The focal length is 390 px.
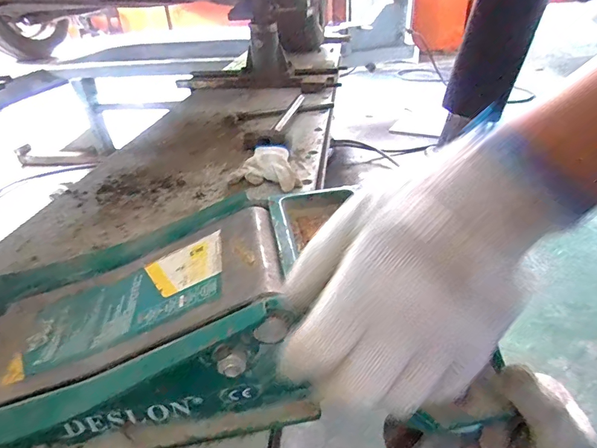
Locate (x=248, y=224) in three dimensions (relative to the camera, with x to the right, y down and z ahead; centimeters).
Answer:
(-4.9, 0.1, 38.5)

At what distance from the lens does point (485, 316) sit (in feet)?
0.561

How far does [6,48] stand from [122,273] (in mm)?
2383

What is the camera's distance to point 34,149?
95.30 inches

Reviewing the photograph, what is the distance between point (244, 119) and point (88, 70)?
59.86 inches

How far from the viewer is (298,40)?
1670 millimetres

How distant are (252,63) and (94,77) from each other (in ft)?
3.925

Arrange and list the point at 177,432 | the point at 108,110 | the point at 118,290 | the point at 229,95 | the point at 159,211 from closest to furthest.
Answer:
1. the point at 177,432
2. the point at 118,290
3. the point at 159,211
4. the point at 229,95
5. the point at 108,110

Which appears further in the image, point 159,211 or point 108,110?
point 108,110

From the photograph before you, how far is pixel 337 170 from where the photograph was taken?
7.205 feet

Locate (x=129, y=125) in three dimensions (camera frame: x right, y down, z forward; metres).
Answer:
(-0.979, -0.569, 2.300)

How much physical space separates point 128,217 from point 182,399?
1.395 feet

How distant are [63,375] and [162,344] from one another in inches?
3.43

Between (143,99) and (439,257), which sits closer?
(439,257)

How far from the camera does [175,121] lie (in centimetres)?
122.8

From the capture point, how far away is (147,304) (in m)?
0.354

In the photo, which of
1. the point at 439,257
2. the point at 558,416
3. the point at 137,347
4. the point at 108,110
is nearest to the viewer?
the point at 439,257

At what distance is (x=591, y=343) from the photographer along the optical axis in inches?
39.51

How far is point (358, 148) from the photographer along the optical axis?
6.799ft

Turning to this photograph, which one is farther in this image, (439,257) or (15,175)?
(15,175)

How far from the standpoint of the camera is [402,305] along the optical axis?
168mm

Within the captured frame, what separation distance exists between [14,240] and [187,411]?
0.488 meters

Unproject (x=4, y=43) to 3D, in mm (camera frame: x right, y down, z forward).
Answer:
(-1534, -941, 2081)
